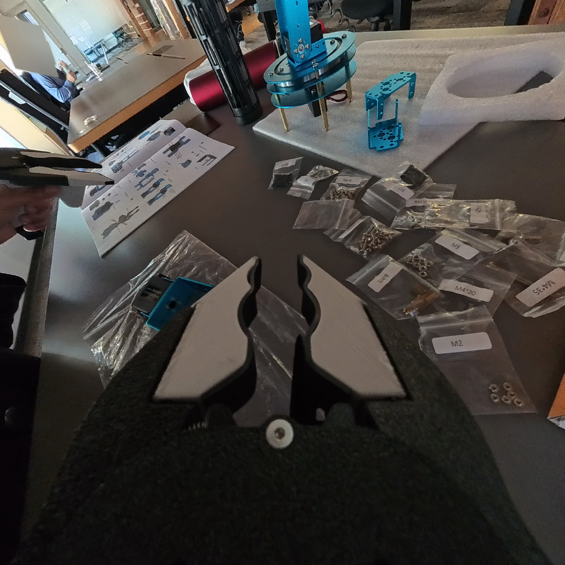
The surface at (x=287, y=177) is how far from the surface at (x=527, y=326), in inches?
~10.8 inches
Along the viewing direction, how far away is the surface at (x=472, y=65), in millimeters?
~276 millimeters
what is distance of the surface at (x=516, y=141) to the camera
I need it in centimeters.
~22.2 centimeters
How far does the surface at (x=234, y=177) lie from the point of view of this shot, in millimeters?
~362 millimeters
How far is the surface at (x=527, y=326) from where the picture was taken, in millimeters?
~147 millimeters
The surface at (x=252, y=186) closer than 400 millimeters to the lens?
yes
